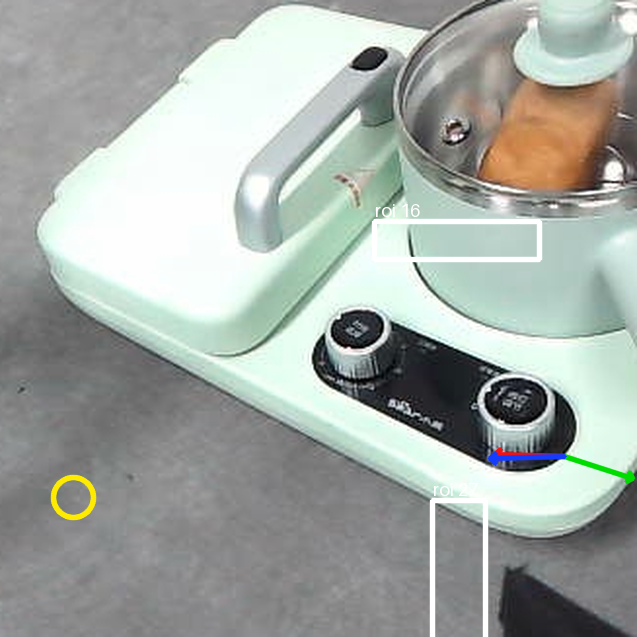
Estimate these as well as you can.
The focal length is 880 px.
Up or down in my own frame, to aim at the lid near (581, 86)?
up
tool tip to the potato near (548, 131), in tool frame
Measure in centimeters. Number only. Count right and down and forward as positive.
14.0, -3.8, 30.8
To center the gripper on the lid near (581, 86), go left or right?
right
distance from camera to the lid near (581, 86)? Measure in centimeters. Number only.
37.8
